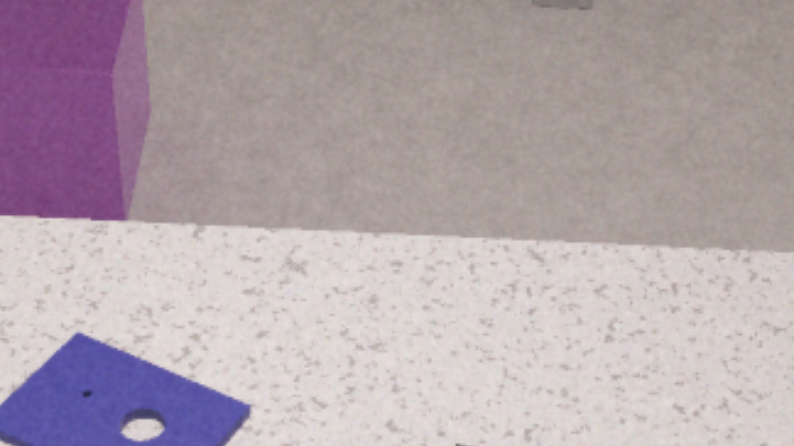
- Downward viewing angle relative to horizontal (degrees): 39
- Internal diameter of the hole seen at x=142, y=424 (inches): 1.3
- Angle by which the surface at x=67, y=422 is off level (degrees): 0
